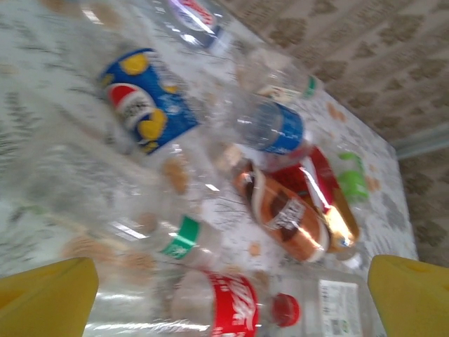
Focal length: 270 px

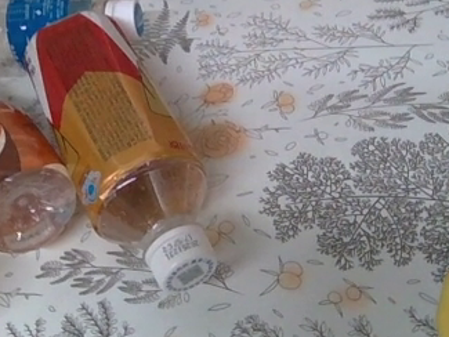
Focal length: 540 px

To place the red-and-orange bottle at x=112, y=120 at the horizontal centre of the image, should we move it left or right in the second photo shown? right
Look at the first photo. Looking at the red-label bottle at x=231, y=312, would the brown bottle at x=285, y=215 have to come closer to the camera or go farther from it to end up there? closer
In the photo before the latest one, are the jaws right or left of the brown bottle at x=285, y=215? left
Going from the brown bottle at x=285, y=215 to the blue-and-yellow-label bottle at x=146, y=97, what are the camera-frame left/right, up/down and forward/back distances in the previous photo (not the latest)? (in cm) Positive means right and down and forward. (-12.8, -10.8, -7.6)
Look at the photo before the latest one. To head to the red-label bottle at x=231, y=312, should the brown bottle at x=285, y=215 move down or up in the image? down
